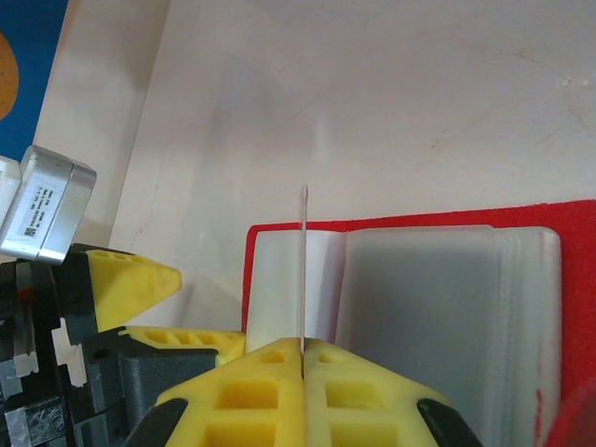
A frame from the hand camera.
Question: How far does the camera sit from the red wallet at pixel (396, 221), in centimetres? Tell me briefly.
Answer: That's 13.4 cm.

Question: Is the surface at (511, 69) nearer to the point the photo was taken from than the surface at (227, 34)? Return a boolean.
Answer: true

Question: Along the viewing direction, how far away is the surface at (47, 104), in centimetres? Tell me briefly.
Answer: The depth is 55.5 cm.

Question: Find the depth of the surface at (186, 263). (in centimetres) Tell me briefly.
Answer: I'd say 29.4 cm.

Question: Measure the red wallet at pixel (396, 221) to the surface at (186, 263), straight line. (in centimetres) Tell me briefly.
Answer: That's roughly 20.4 cm.

Question: The surface at (113, 234) nearer to the lens than the surface at (554, 17)? Return a boolean.
Answer: false

Question: How far does the camera sit from the surface at (551, 318), in centimetres? Tell me briefly.
Answer: Looks like 8.9 cm.

Question: Length of the straight line joining the surface at (554, 17) and the surface at (113, 234), in centimetres? Tell me briefly.
Answer: Roughly 58.4 cm.

